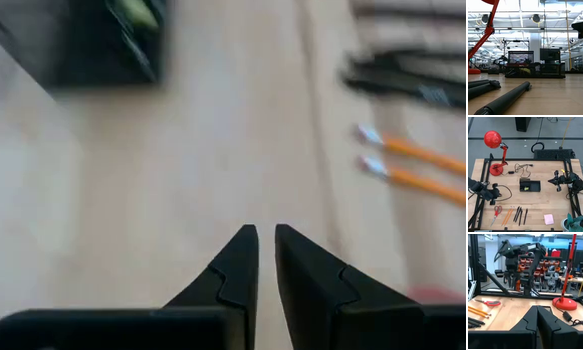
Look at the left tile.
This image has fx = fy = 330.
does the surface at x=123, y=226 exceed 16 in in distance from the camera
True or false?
false
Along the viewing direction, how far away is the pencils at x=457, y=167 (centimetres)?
23.4
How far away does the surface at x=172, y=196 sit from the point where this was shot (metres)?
0.238
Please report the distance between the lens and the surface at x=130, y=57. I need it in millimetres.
256
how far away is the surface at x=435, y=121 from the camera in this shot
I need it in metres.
0.251
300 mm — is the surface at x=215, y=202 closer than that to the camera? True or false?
true
